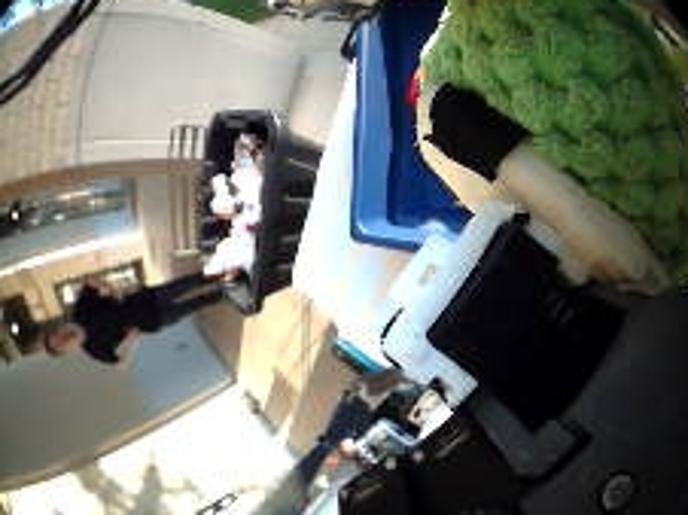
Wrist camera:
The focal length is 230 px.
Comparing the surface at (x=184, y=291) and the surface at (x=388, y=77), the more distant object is the surface at (x=184, y=291).
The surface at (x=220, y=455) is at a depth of 196 cm.
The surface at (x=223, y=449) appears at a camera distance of 204 cm.
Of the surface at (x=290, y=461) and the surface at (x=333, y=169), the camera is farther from the surface at (x=290, y=461).
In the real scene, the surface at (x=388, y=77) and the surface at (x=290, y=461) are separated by 353 cm, point to point.
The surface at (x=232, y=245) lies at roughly 64 cm from the camera.
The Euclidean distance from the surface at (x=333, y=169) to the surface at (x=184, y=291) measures 196 cm.
